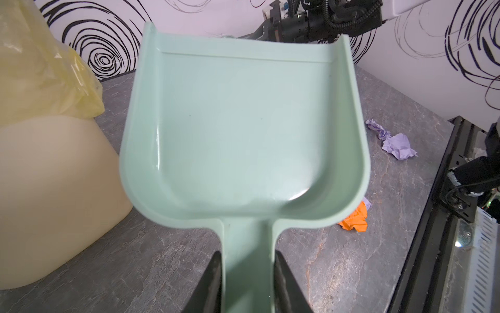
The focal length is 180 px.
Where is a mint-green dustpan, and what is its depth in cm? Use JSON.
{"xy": [243, 153], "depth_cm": 12.4}
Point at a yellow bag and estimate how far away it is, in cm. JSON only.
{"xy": [49, 84], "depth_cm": 12.5}
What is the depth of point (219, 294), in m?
0.068
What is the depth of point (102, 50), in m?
0.434
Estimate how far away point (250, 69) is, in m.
0.131
